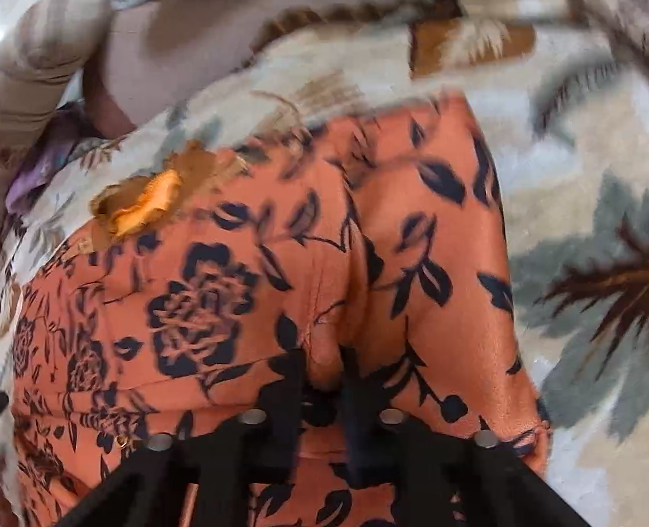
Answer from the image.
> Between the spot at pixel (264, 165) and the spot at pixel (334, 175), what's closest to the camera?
The spot at pixel (334, 175).
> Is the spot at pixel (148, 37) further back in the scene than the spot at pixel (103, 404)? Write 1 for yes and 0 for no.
1
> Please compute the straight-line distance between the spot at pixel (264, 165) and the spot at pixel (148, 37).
~31.6 cm
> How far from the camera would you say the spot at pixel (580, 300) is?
10.6 cm from the camera.
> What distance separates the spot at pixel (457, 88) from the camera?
It's roughly 19.1 cm from the lens.
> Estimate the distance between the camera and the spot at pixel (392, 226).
The camera is 13.4 cm from the spot at pixel (392, 226).
